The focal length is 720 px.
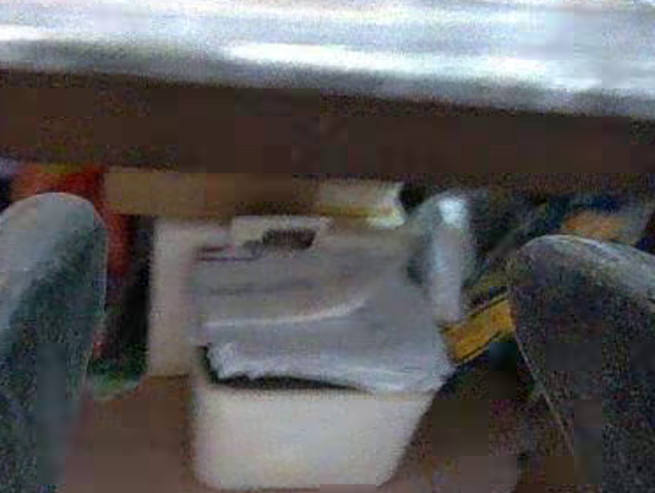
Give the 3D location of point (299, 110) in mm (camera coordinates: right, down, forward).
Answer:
(-17, -82, 429)

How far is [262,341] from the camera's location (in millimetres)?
873

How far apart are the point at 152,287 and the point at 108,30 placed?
0.686m

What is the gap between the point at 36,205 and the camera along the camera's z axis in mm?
91

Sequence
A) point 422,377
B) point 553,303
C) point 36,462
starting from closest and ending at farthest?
point 36,462 < point 553,303 < point 422,377

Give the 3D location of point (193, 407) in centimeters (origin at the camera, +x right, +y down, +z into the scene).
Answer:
(-17.2, 20.4, 92.1)

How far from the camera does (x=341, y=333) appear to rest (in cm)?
91.3

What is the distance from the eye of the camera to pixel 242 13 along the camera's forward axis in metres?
0.442

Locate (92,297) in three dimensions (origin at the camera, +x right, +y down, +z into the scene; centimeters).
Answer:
(-3.1, 0.7, 9.3)

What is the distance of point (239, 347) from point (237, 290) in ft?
0.303

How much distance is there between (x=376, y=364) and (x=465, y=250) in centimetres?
27.9

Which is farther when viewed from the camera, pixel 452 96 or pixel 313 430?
pixel 313 430

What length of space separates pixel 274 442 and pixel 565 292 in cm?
88.2

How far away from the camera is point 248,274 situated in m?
0.954

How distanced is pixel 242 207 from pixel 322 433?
0.322 meters

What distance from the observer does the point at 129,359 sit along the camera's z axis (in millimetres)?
1122

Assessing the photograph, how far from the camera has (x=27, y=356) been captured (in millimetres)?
69

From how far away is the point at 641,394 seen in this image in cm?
8.0

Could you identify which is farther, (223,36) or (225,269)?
(225,269)

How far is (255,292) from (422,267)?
278 mm

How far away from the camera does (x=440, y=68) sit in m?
0.421

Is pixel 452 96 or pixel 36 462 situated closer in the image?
pixel 36 462

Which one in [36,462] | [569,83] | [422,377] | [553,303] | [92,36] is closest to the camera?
[36,462]
